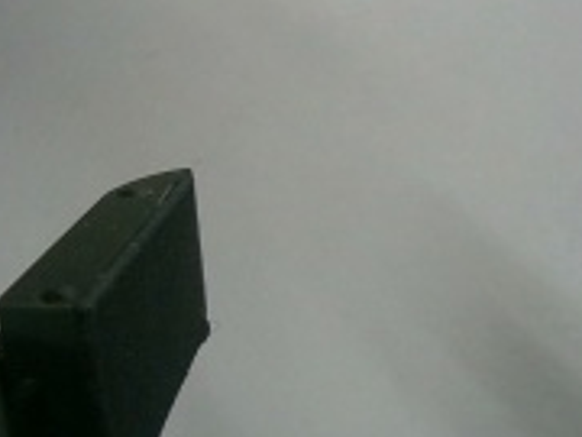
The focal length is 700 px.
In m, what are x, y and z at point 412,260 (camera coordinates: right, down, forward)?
(0.030, 0.010, 0.167)

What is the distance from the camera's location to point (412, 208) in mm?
176

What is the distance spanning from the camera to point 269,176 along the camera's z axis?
0.656 feet

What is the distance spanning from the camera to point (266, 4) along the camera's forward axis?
244mm

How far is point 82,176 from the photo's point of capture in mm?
229

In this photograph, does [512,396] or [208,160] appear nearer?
[512,396]

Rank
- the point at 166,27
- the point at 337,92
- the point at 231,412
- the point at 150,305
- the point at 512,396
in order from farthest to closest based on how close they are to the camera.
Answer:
the point at 166,27
the point at 337,92
the point at 231,412
the point at 512,396
the point at 150,305

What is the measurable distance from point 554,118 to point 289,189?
7.3cm

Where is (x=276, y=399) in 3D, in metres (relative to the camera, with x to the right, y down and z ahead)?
(-0.003, 0.041, 0.161)

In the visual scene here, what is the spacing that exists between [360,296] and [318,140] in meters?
0.053

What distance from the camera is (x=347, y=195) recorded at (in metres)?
0.186

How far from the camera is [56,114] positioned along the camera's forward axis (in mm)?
252

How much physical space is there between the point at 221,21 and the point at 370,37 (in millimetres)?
59

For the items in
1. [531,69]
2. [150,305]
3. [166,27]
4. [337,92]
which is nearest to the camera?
[150,305]

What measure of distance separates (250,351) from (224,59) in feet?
0.349

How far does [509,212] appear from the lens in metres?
0.164

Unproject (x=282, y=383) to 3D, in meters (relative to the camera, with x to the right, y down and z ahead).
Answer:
(-0.001, 0.038, 0.162)

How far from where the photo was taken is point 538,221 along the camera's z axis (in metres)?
0.160

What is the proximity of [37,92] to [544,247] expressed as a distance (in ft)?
0.624

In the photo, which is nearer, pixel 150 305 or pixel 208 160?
pixel 150 305

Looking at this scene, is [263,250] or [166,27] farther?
[166,27]

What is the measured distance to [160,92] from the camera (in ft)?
0.782

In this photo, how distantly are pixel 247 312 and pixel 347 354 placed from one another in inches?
1.19
